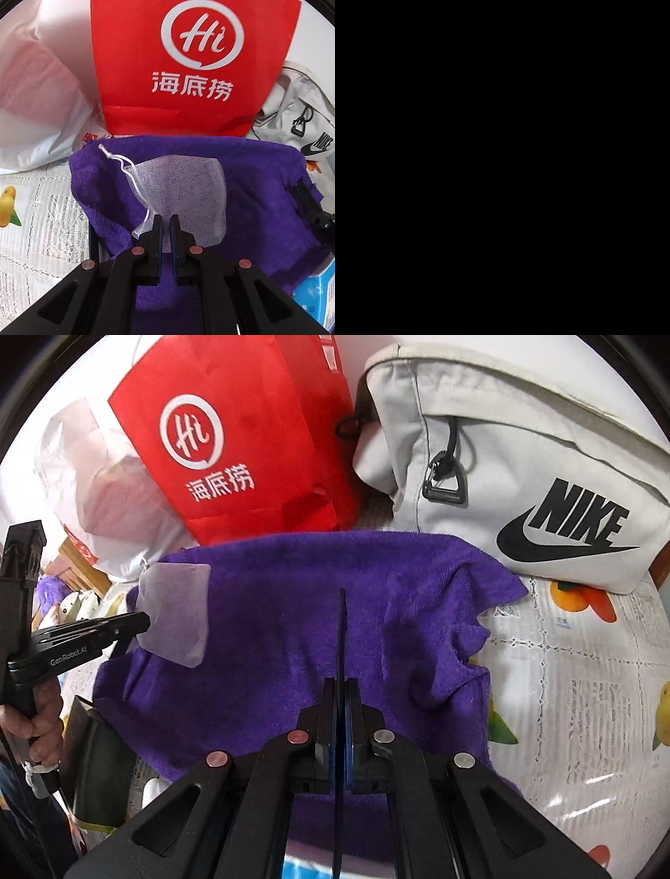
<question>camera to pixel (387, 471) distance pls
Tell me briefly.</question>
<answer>It's about 0.187 m away.</answer>
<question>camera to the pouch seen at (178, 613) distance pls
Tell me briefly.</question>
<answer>It's about 0.191 m away.</answer>
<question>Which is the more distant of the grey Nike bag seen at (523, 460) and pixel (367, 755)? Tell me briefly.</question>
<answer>The grey Nike bag seen at (523, 460) is further.</answer>
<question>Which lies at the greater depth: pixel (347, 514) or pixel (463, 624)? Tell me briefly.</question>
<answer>That would be pixel (347, 514).</answer>
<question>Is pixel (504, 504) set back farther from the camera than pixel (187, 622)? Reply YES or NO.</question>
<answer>NO</answer>
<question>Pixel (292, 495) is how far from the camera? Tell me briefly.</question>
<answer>0.207 m, roughly.</answer>
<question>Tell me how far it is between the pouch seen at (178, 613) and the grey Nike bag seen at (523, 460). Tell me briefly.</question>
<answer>Best guess: 0.286 m.</answer>
